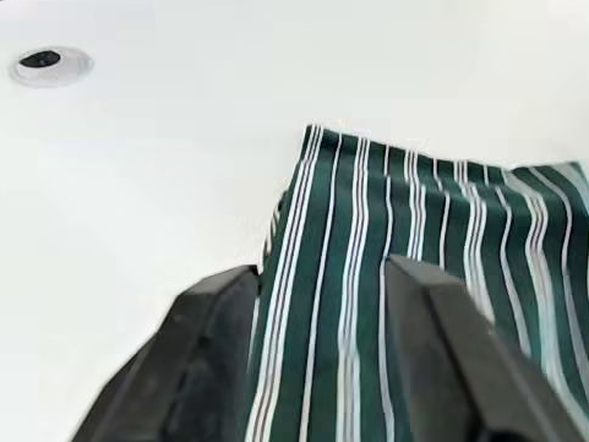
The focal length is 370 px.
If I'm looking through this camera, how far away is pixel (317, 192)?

0.246 metres

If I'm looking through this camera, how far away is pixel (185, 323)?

0.066 metres

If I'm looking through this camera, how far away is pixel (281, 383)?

0.166 metres

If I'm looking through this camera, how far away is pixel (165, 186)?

0.245 metres

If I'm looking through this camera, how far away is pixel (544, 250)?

0.231 metres

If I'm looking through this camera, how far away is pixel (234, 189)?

0.250 metres

